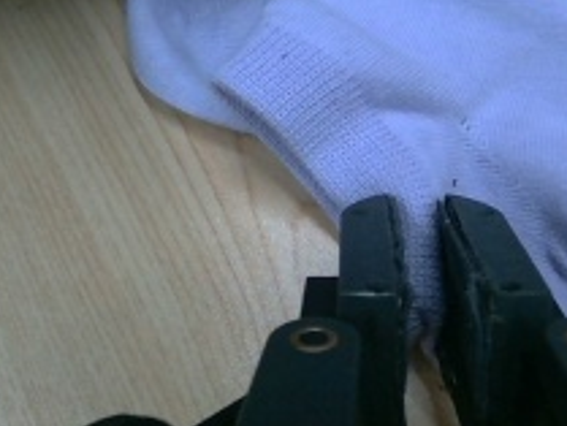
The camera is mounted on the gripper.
Question: depth from camera for the sock at pixel (x=470, y=58)
Use cm.
Answer: 10 centimetres

Question: What is the distance between the camera and the spot at (x=191, y=210)? Use cm.
Answer: 12 centimetres

Question: Determine the additional camera distance of the spot at (x=370, y=139) over the spot at (x=386, y=383). Use cm.
Answer: 2 centimetres

Question: Can you tell how far the spot at (x=145, y=386) is from the camera? Use cm.
Answer: 11 centimetres

Question: Based on this photo, what's the distance between the sock at pixel (x=470, y=58) and the spot at (x=172, y=240)? Use cm.
Answer: 7 centimetres

